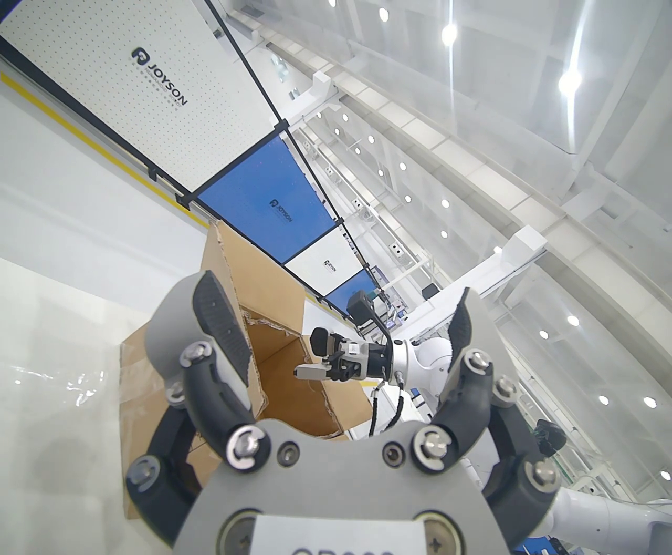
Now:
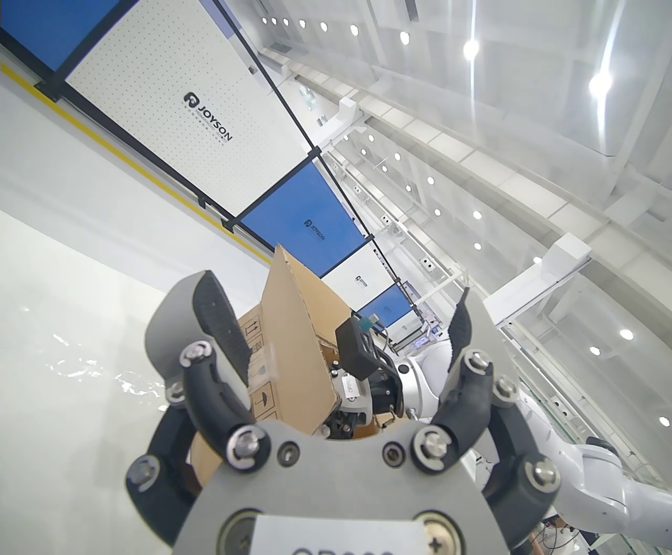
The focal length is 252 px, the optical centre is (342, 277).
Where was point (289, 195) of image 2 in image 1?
[254, 172]
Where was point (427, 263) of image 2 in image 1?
[396, 248]
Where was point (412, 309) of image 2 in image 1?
[380, 294]
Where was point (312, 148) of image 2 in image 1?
[279, 121]
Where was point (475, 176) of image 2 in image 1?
[445, 165]
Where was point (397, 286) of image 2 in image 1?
[365, 271]
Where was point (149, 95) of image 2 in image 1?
[91, 48]
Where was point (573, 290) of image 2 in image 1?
[527, 279]
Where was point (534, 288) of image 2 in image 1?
[493, 277]
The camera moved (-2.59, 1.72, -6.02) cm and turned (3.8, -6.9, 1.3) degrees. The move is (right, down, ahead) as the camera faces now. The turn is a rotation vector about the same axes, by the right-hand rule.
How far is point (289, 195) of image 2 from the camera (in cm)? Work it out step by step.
Match in image 1: (254, 172)
Lens distortion: small
With the camera's turn undone = (254, 172) rotated by (-3.8, 6.9, -1.3) degrees = (286, 196)
Shift in x = 286 - 289 = -3 px, too small to triangulate
Depth by eye: about 254.8 cm
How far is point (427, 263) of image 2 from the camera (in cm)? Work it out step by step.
Match in image 1: (396, 248)
Lens distortion: small
With the camera's turn undone = (396, 248) rotated by (-3.8, 6.9, -1.3) degrees = (428, 263)
Shift in x = 428 - 427 = 1 px, too small to triangulate
Depth by eye: about 822.3 cm
